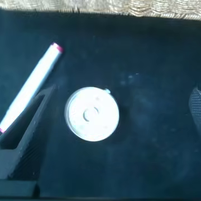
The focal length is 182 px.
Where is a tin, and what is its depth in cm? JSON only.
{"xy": [92, 113], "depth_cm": 22.4}
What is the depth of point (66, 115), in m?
0.23
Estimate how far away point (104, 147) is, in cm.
26.2
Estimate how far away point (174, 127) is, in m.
0.25
